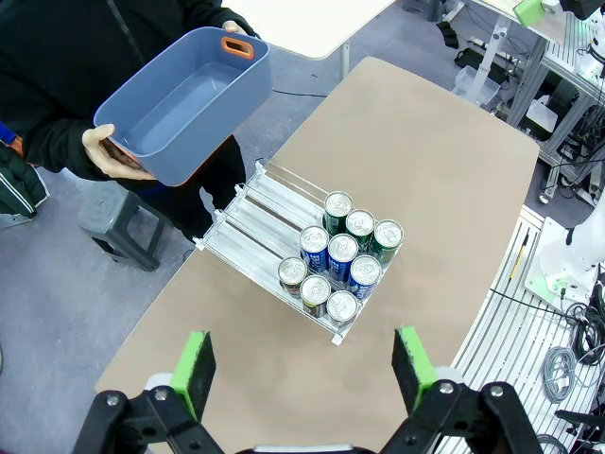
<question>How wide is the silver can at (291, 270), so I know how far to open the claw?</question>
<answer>around 0.04 m</answer>
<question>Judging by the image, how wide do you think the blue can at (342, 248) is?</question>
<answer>around 0.04 m</answer>
